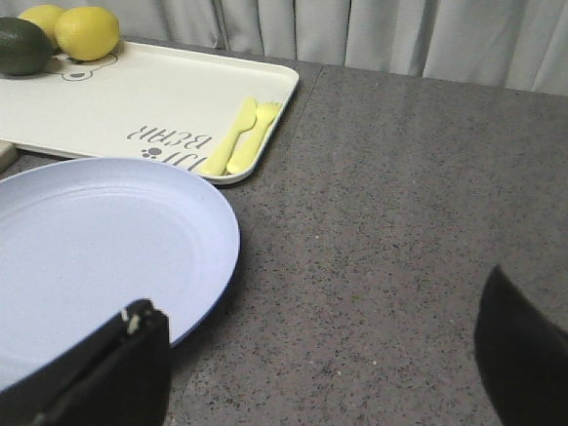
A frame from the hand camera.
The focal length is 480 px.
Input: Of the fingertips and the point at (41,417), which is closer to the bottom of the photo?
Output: The point at (41,417)
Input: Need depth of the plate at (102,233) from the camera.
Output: Around 393 mm
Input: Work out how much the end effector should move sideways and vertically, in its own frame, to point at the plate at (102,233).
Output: Left 173 mm, then down 94 mm
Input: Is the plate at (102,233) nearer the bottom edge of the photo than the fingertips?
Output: No
